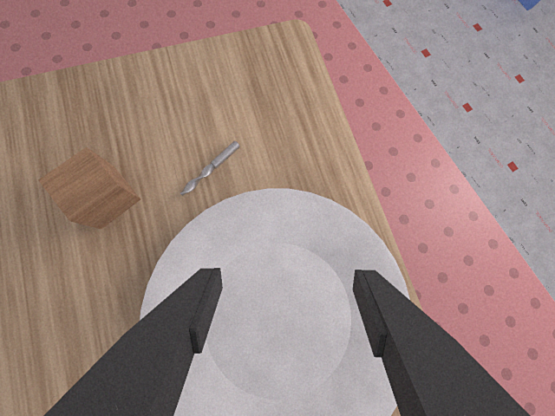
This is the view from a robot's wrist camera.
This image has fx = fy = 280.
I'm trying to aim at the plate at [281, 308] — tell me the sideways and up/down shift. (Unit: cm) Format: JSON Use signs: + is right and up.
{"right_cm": -0.3, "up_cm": -10.0}
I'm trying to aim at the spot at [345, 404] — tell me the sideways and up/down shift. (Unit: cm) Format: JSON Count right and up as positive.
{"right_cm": 4.5, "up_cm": -15.2}
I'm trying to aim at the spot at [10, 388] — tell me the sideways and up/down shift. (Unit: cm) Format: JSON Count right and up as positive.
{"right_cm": -20.1, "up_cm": -14.1}
